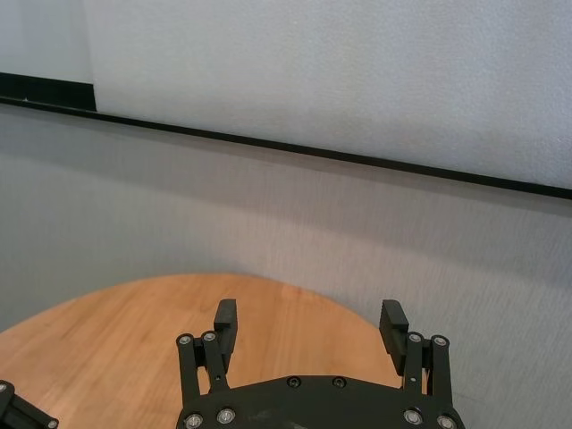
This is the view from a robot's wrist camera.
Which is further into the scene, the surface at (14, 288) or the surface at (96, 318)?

the surface at (14, 288)

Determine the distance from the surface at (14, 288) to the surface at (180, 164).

approximately 0.753 m

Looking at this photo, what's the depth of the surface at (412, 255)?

approximately 0.510 m

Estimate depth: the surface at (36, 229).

approximately 0.845 m

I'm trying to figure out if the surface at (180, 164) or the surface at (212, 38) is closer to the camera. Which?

the surface at (212, 38)

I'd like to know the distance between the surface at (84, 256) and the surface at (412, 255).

approximately 0.718 m

